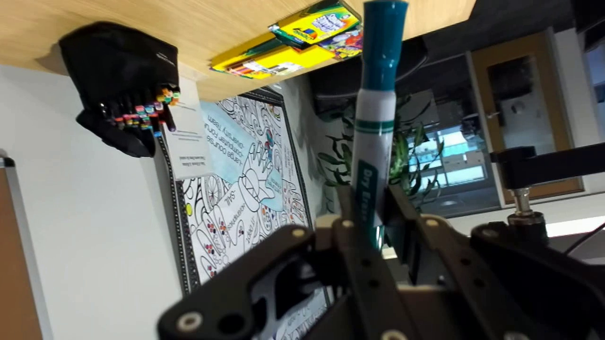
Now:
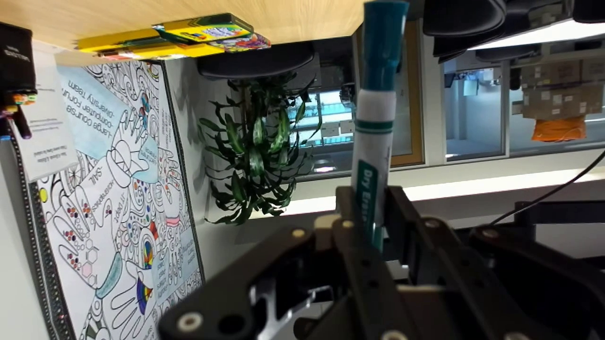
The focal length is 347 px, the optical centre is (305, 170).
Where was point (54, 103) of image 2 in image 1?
[195, 120]
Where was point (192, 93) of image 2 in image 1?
[309, 132]
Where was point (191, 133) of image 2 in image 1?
[311, 170]
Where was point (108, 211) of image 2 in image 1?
[241, 232]
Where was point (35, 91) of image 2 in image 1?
[177, 89]
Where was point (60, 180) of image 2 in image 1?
[202, 198]
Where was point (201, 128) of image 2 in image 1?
[320, 162]
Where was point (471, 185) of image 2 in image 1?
out of view
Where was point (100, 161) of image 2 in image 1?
[233, 185]
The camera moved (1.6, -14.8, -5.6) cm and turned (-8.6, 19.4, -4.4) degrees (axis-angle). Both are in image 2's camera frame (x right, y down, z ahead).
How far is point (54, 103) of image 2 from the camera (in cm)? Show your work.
Match in image 1: (195, 120)
Lens distortion: small
With the camera's turn undone = (195, 120) rotated by (8.6, -19.4, 4.4) degrees = (43, 33)
Disparity in y = 33 - 103 = -70 px
Pixels from centre = 33 - 170 = -137 px
Depth = (focal length × move down - pixels from centre × move ahead) / disparity = (347 × (-14.8) - (-137) × (-5.6)) / (-70) = (-5135.6 - 767.2) / (-70) = -5902.8 / (-70) = 84.3 cm
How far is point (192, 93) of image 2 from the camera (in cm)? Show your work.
Match in image 1: (309, 132)
Lens distortion: small
With the camera's turn undone = (309, 132) rotated by (8.6, -19.4, 4.4) degrees = (191, 70)
Disparity in y = 70 - 93 = -23 px
Pixels from centre = 70 - 170 = -100 px
Depth = (focal length × move down - pixels from centre × move ahead) / disparity = (347 × (-14.8) - (-100) × (-5.6)) / (-23) = (-5135.6 - 560) / (-23) = -5695.6 / (-23) = 247.6 cm
